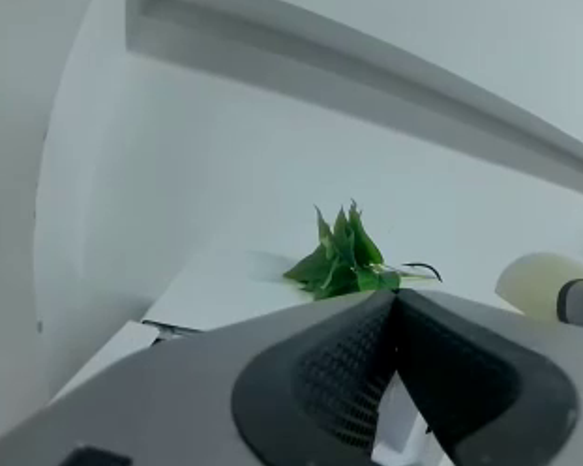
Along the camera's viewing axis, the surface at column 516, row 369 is 5.3 centimetres out.
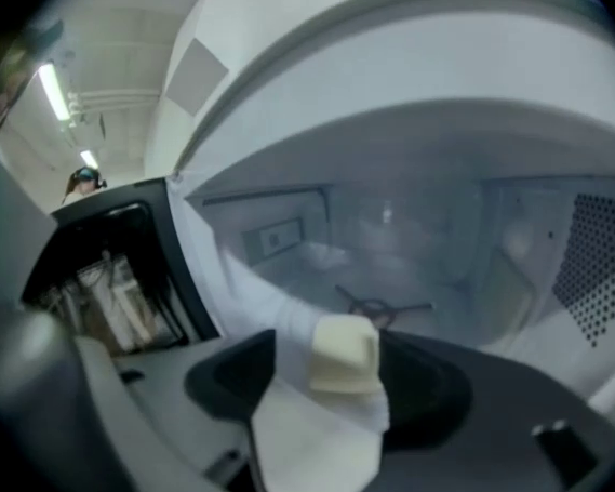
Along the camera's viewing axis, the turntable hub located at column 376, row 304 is 21.6 centimetres out.
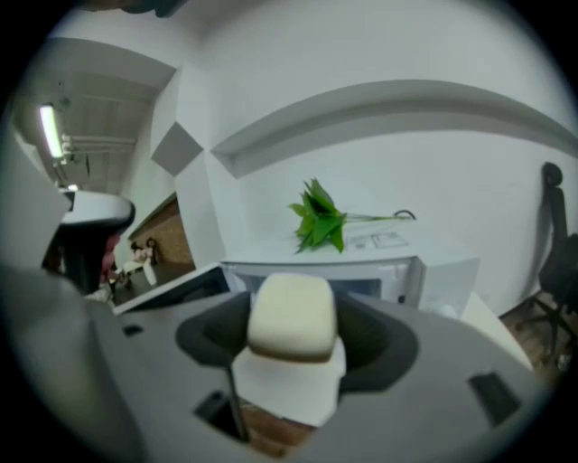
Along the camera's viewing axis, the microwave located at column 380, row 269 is 14.9 centimetres out.
